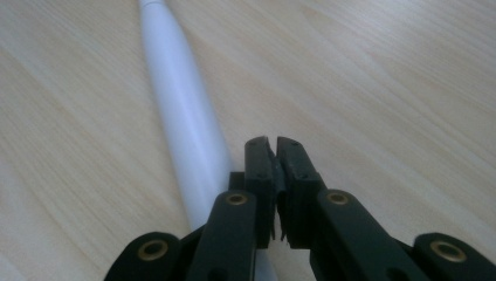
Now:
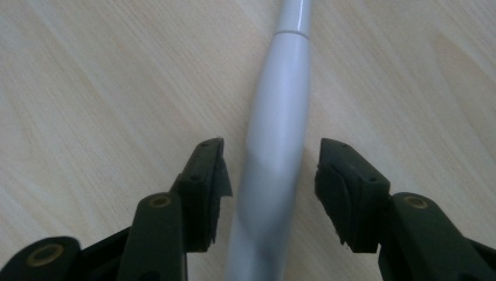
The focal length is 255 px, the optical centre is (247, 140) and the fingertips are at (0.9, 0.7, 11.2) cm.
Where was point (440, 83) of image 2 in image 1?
[317, 34]
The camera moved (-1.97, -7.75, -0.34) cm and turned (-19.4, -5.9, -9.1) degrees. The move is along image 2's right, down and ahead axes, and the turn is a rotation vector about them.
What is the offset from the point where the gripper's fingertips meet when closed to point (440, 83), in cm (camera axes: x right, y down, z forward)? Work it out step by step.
Match in image 1: (317, 34)
Lens distortion: small
With the camera's turn undone = (317, 34) rotated by (19.4, 5.9, 9.1) degrees = (396, -77)
Shift in y = -77 - 83 = -160 px
Pixels from centre = -77 - 140 = -217 px
Depth = (focal length * move down - pixels from centre * move ahead) / shift = (255 * (-7.75) - (-217) * (-0.34)) / (-160) = (-1976.25 - 73.78) / (-160) = -2050.03 / (-160) = 12.8 cm
Right of the camera = (x - centre x) * depth / focal length = (440 - 247) * 12.8 / 255 = 9.7 cm
Down from the camera = (y - centre y) * depth / focal length = (83 - 140) * 12.8 / 255 = -2.9 cm
Offset = (right, down, depth) - fingertips = (9.7, -2.9, 12.8) - (0.9, 0.7, 11.2) = (8.8, -3.6, 1.6) cm
Is that point where the fingertips would close? no
